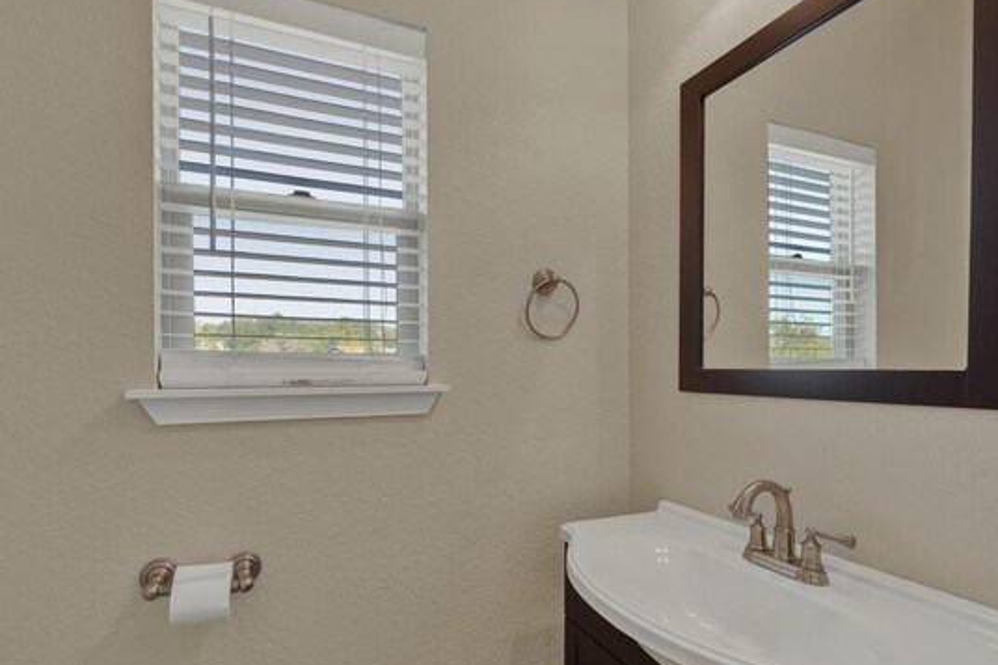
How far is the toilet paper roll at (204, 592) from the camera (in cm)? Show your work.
Edges: (170, 592), (231, 592)
Real span: about 11.9 cm
Span in the image = 231 - 170 = 61 px
Focal length: about 510 px
Distance = focal length * real span / span in the image = 510 * 11.9 / 61 = 99.5 cm
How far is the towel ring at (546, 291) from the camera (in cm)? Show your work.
Edges: (550, 268), (550, 341)
Real span: about 19.7 cm
Span in the image = 341 - 268 = 73 px
Distance = focal length * real span / span in the image = 510 * 19.7 / 73 = 137.6 cm
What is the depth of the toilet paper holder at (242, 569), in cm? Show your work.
Edges: (137, 580), (261, 570)
Real span: about 25.6 cm
Span in the image = sqrt((261 - 137)^2 + (580 - 570)^2) = 124 px
Distance = focal length * real span / span in the image = 510 * 25.6 / 124 = 105.3 cm
